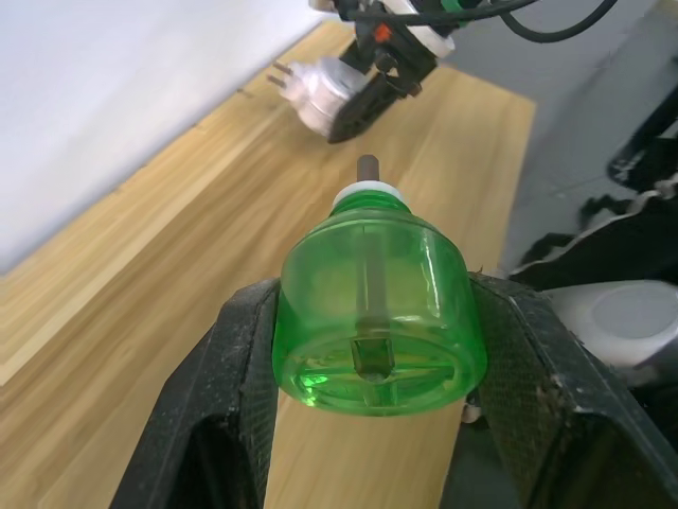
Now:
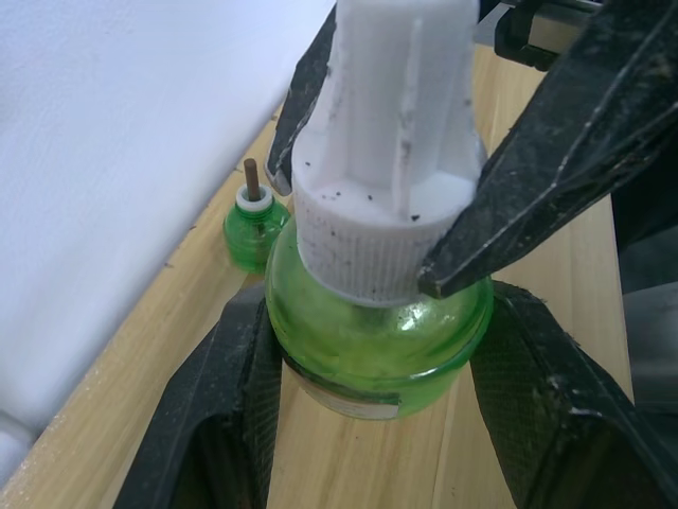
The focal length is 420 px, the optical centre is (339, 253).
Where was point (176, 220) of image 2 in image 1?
[133, 156]
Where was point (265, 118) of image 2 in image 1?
[233, 86]
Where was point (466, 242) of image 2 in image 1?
moved
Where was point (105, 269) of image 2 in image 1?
[61, 183]
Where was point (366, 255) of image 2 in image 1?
moved
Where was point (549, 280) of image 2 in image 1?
hidden
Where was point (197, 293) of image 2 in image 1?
[138, 217]
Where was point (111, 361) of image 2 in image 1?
[52, 255]
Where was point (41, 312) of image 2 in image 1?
out of view
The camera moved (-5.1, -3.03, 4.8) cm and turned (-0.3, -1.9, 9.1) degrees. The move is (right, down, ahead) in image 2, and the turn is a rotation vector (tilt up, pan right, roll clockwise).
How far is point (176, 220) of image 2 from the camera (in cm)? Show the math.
In image 1: (133, 156)
Lens distortion: small
Without the rotation = (133, 156) rotated by (0.3, 1.9, -9.1) degrees = (137, 187)
Shift in x = 137 - 176 = -39 px
Pixels from centre = 137 - 339 = -202 px
Depth = (focal length · move right - pixels from centre · move ahead) / shift = (420 · (-5.1) - (-202) · 4.8) / (-39) = (-2142 - (-969.6)) / (-39) = -1172.4 / (-39) = 30.1 cm
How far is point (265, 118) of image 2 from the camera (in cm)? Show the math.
In image 1: (233, 86)
Lens distortion: small
Without the rotation = (233, 86) rotated by (0.3, 1.9, -9.1) degrees = (222, 103)
Shift in x = 222 - 265 = -43 px
Pixels from centre = 222 - 339 = -117 px
Depth = (focal length · move right - pixels from centre · move ahead) / shift = (420 · (-5.1) - (-117) · 4.8) / (-43) = (-2142 - (-561.6)) / (-43) = -1580.4 / (-43) = 36.8 cm
